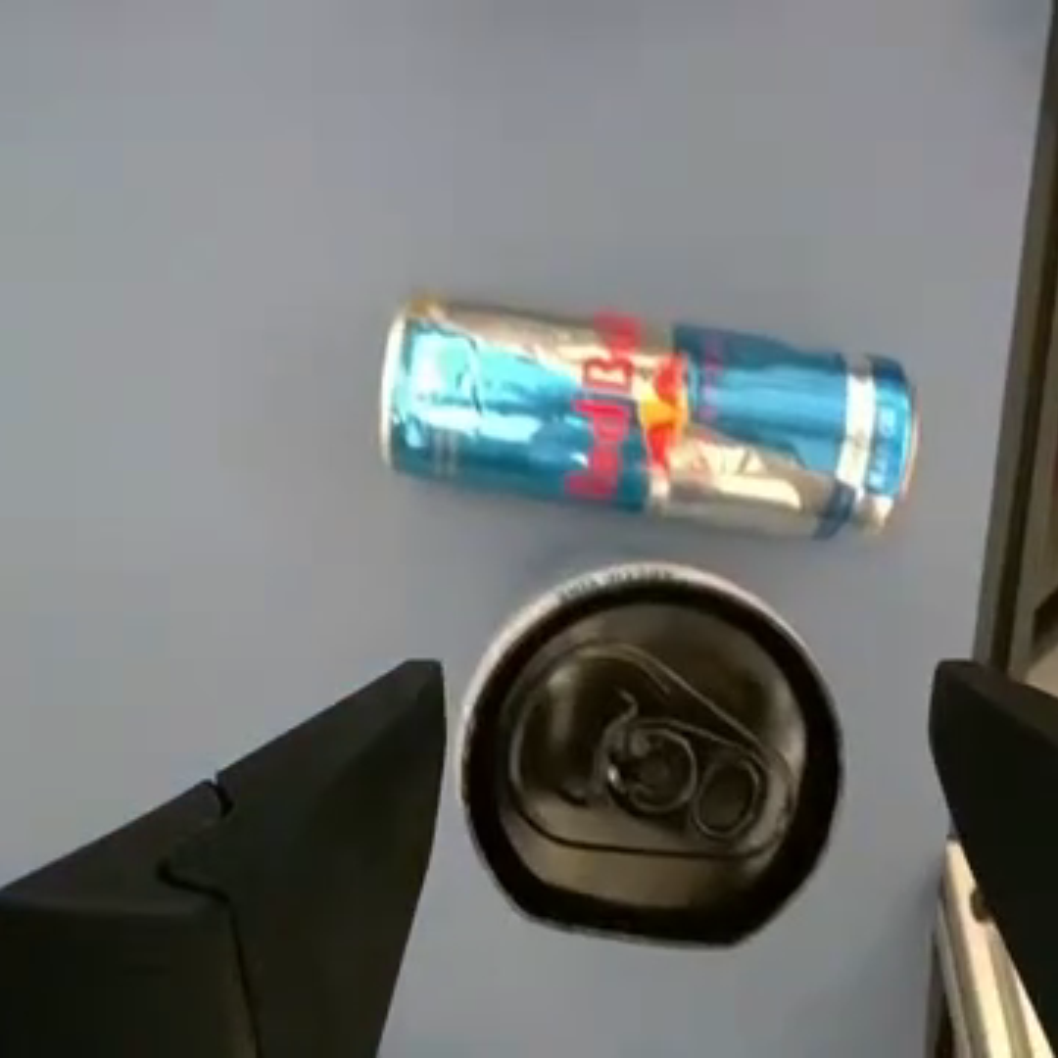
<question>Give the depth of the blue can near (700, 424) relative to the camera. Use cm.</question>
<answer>around 24.3 cm</answer>
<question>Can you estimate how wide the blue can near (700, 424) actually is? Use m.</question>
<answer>around 0.048 m</answer>
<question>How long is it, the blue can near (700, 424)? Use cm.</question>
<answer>around 13.8 cm</answer>
